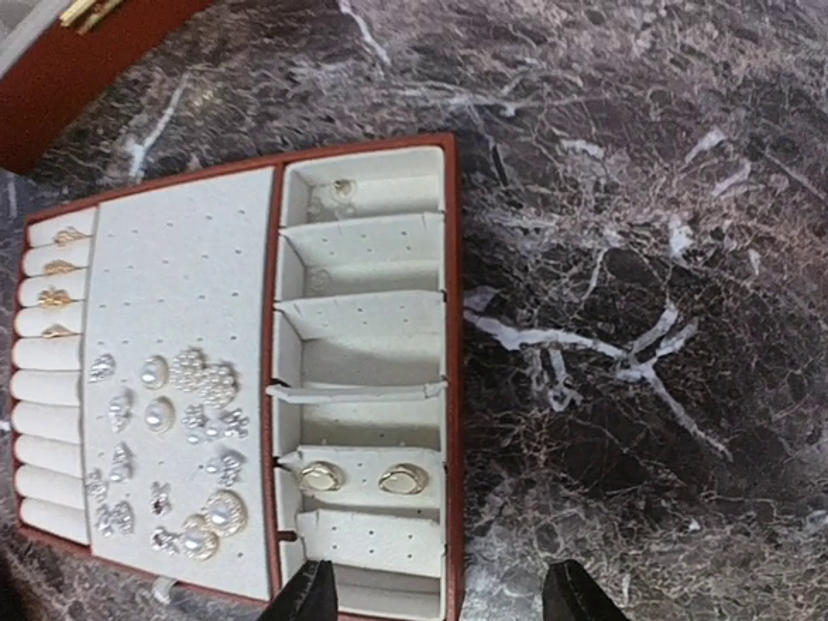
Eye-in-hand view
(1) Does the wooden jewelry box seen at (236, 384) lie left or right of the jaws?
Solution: Going by the photo, left.
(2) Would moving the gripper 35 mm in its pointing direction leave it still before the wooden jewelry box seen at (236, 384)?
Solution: yes
